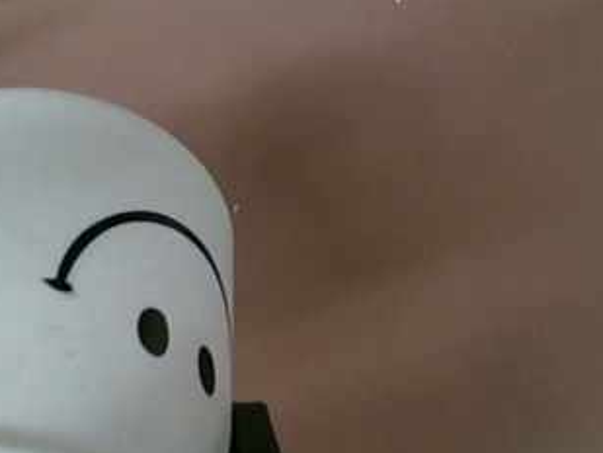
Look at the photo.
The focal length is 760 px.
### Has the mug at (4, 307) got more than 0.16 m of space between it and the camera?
Nope

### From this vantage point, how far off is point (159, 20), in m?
0.399 m

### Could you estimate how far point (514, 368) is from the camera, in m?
0.467 m

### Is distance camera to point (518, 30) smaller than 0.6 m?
Yep

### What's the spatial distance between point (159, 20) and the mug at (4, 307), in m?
0.310 m

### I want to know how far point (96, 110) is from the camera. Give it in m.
0.155 m

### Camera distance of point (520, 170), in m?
0.428 m

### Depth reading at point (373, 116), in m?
0.417 m

